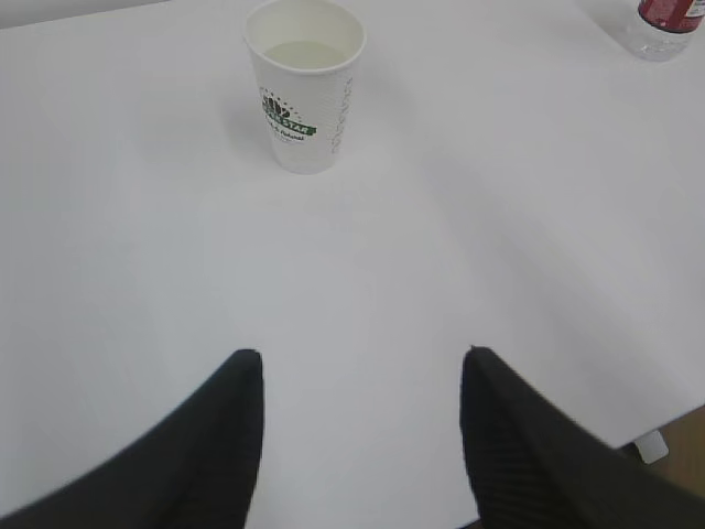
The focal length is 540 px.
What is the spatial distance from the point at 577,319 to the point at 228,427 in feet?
1.144

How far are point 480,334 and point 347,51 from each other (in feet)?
0.750

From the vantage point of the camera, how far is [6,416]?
327 millimetres

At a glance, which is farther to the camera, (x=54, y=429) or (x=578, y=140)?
(x=578, y=140)

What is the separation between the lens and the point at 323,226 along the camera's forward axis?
16.67 inches

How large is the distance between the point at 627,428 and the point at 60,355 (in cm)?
36.4

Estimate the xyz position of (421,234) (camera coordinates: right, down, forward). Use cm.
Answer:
(5.4, -1.0, 42.4)

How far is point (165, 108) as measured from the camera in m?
0.489

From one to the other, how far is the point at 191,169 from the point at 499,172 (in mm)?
261

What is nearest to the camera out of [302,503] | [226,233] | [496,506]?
[496,506]

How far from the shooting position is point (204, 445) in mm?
80

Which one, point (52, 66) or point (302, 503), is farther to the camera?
point (52, 66)

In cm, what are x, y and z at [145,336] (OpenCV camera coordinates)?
(-13.7, 6.0, 36.1)

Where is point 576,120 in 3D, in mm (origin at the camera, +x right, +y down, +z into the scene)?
(210, -118, 512)

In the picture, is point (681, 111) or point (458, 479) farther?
point (681, 111)

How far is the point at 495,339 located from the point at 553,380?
0.044 m

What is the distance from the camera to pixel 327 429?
333 millimetres

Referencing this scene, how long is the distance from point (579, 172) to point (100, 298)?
39.6 centimetres

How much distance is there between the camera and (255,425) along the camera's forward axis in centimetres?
10.9

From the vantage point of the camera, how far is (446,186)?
17.92 inches

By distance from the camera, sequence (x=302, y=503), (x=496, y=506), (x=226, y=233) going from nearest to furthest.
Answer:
(x=496, y=506) → (x=302, y=503) → (x=226, y=233)

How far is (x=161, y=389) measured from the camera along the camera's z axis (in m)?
0.341

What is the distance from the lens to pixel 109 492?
0.223ft
